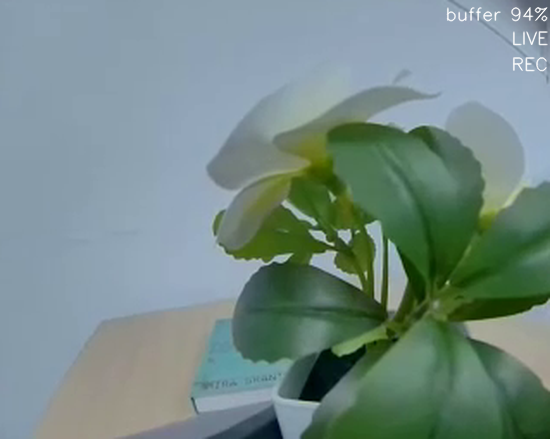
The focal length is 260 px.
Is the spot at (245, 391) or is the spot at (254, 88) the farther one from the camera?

spot at (254, 88)

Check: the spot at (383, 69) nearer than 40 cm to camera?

no

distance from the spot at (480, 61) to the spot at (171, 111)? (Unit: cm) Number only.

142.7

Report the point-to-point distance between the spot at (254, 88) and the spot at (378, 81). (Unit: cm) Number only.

45.6

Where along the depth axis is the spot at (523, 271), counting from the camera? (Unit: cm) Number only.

4.5

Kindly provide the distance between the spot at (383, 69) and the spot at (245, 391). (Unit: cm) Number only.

109.9

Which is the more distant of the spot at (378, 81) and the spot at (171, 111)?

spot at (378, 81)

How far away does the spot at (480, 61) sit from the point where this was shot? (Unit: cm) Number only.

104.0

